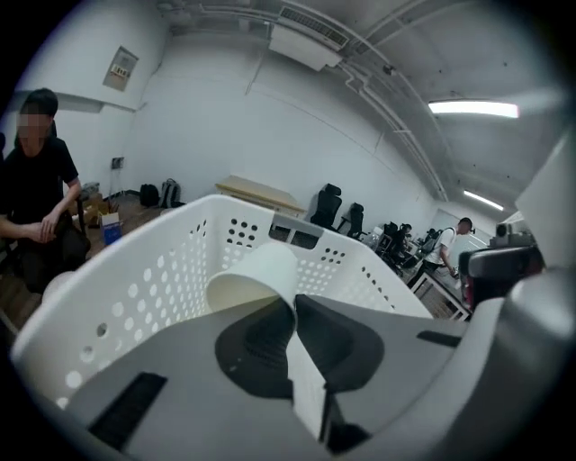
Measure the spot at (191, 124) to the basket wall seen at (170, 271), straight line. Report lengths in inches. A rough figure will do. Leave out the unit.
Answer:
103
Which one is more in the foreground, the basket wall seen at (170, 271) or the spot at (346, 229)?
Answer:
basket wall seen at (170, 271)
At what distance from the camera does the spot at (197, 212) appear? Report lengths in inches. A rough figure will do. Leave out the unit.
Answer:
5
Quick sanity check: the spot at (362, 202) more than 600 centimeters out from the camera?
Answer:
Nope.
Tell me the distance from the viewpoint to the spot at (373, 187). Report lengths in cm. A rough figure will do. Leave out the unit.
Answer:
278
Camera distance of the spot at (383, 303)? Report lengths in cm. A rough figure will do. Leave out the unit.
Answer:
15
